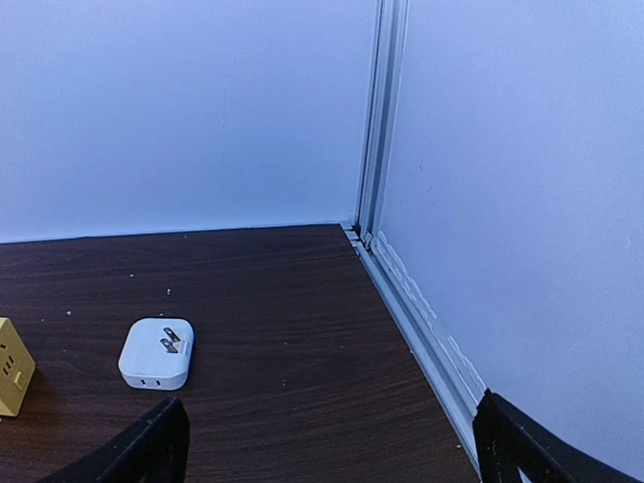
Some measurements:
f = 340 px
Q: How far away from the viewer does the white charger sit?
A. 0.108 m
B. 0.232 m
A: B
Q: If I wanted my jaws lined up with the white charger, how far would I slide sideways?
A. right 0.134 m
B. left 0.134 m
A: B
